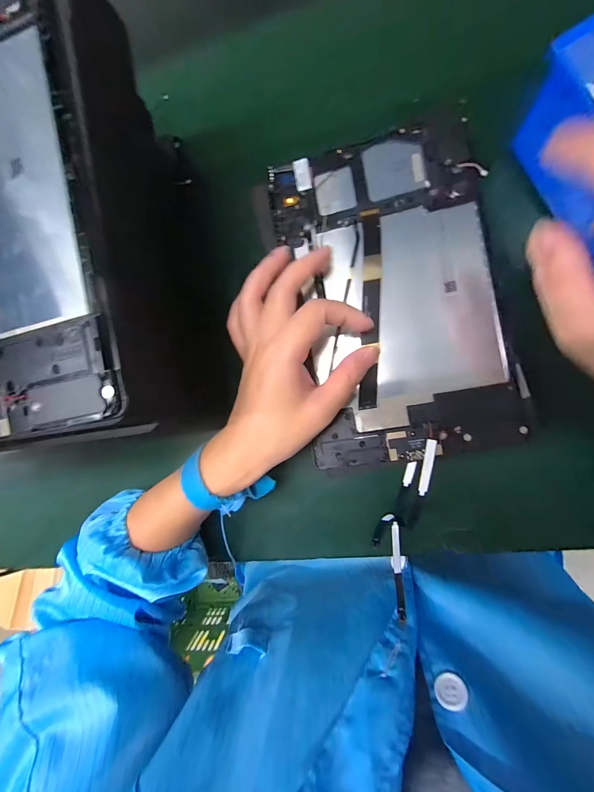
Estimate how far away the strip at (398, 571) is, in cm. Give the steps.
Opposite edges: (396, 521), (400, 620)
Real span ≈ 8.1 cm
Span in the image = √((400 - 396)² + (620 - 521)²) = 99 px
Focal length ≈ 290 px
Distance from the camera = focal length × real span / span in the image = 290 × 8.1 / 99 = 23.7 cm
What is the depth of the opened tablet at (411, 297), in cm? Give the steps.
Opposite edges: (388, 131), (446, 455)
Real span ≈ 24.4 cm
Span in the image = √((446 - 388)² + (455 - 131)²) = 329 px
Distance from the camera = focal length × real span / span in the image = 290 × 24.4 / 329 = 21.5 cm
